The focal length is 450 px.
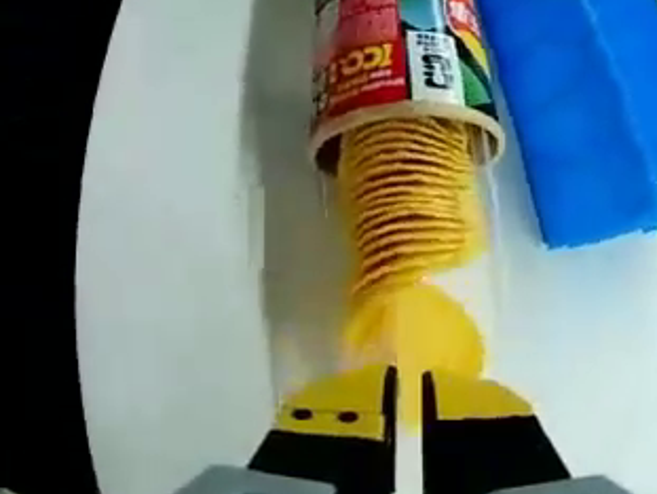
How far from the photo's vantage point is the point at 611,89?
6.42 inches

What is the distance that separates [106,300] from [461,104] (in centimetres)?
12.7

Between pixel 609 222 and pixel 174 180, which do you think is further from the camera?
pixel 609 222

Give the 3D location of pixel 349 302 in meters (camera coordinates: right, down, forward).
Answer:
(0.006, 0.016, 0.129)

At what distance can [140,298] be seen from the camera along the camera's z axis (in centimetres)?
13.7

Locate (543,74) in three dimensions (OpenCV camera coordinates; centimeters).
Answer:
(11.3, -8.9, 20.2)

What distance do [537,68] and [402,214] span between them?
0.491 ft

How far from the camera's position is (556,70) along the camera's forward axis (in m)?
0.193

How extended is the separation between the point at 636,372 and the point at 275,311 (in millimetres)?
228

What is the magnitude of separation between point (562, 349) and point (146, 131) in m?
0.215

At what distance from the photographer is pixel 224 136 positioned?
0.161 metres

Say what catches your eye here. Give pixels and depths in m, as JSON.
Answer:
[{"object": "chips", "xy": [410, 197], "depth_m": 0.122}, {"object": "white table", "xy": [176, 214], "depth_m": 0.148}, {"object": "yellow tray", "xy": [408, 330], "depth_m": 0.124}]

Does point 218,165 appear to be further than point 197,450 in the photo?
Yes

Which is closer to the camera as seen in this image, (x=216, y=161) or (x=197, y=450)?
(x=197, y=450)

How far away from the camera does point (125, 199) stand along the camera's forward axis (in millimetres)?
141

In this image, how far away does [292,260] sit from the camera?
0.530 ft

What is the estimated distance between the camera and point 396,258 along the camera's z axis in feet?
0.398

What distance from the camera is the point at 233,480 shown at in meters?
0.065
